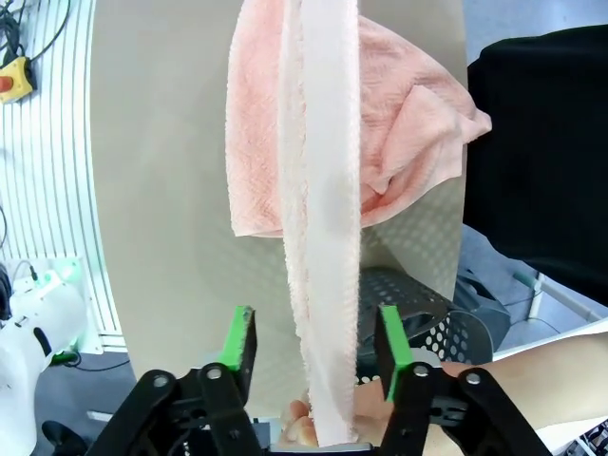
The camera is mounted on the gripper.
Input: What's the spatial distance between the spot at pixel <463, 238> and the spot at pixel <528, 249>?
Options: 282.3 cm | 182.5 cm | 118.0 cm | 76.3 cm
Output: 118.0 cm
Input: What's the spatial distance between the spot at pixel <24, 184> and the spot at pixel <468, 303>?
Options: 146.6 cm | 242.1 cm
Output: 146.6 cm
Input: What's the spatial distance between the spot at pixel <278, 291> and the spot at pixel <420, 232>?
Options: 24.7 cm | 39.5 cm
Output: 24.7 cm
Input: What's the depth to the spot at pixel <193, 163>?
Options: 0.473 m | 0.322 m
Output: 0.473 m
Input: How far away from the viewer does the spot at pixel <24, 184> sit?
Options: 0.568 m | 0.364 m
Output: 0.568 m
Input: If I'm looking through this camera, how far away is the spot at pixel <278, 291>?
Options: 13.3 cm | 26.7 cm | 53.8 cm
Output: 53.8 cm
